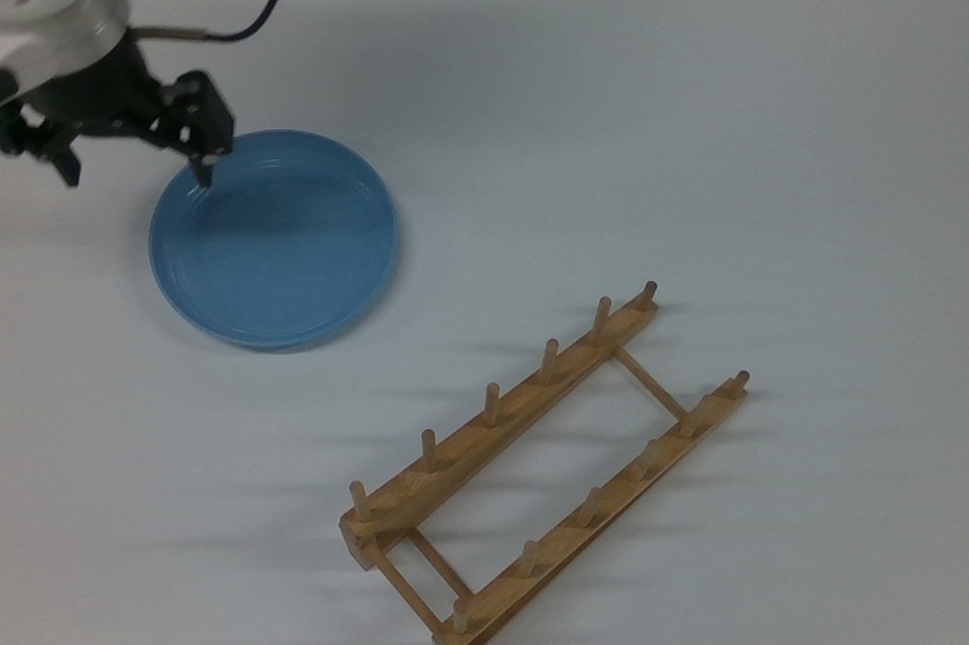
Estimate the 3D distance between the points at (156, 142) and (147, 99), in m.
0.04
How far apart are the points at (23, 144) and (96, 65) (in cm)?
13.7
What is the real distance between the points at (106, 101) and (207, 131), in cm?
7.7
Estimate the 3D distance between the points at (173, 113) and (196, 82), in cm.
4.5
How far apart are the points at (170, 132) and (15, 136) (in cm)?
10.0
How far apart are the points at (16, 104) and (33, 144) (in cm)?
4.5
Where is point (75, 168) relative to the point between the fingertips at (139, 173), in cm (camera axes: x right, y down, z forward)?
-4.4, -0.3, -0.6
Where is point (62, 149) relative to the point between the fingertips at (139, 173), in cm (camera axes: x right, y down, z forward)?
-3.2, -0.9, -6.1
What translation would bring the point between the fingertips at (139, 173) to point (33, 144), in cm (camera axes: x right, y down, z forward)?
-5.7, -1.4, -4.7
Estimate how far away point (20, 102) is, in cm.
71.1
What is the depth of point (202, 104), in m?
0.71
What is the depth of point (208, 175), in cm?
78.8
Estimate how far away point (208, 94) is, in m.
0.72
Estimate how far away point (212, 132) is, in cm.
73.0
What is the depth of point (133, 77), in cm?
67.4
